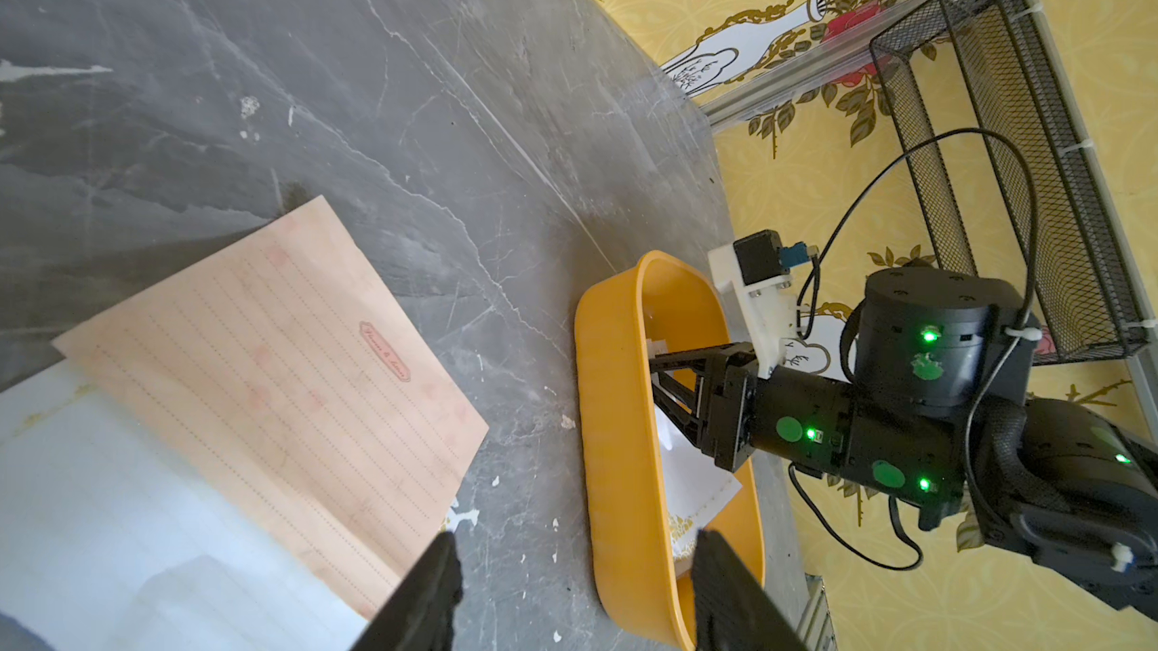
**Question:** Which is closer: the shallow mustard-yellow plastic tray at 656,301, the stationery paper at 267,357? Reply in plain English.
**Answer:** Checking the shallow mustard-yellow plastic tray at 656,301 against the stationery paper at 267,357, the one with less depth is the stationery paper.

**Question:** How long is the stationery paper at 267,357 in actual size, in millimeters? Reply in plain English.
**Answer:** Judging from the image, the stationery paper at 267,357 is about 137 mm long.

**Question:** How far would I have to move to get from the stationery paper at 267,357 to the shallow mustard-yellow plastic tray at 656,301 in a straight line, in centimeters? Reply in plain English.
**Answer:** The real-world distance between the stationery paper at 267,357 and the shallow mustard-yellow plastic tray at 656,301 is approximately 28.7 cm.

